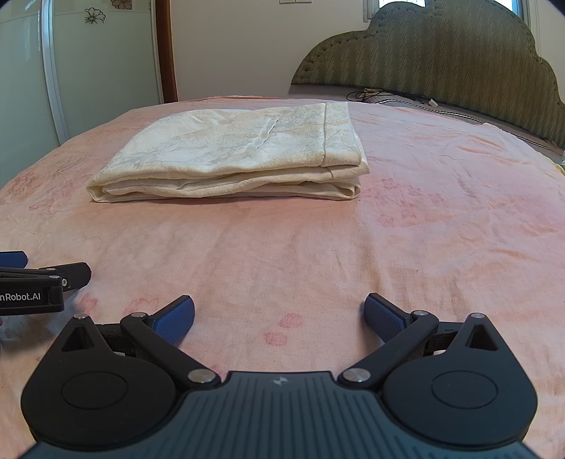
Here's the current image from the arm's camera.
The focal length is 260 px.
Q: between the spot at pixel (431, 219) and the spot at pixel (203, 31) which is further from camera
A: the spot at pixel (203, 31)
Q: between the spot at pixel (327, 61) and the spot at pixel (436, 270) which is further from camera
A: the spot at pixel (327, 61)
Q: between the spot at pixel (327, 73) and the spot at pixel (224, 351) which is further from camera
A: the spot at pixel (327, 73)
Q: What's the depth to the spot at pixel (315, 96) in inches?
A: 49.9 in
Q: Roughly how far is the spot at pixel (327, 61) from the spot at pixel (203, 31) in the actual scene in inches?
A: 29.1 in
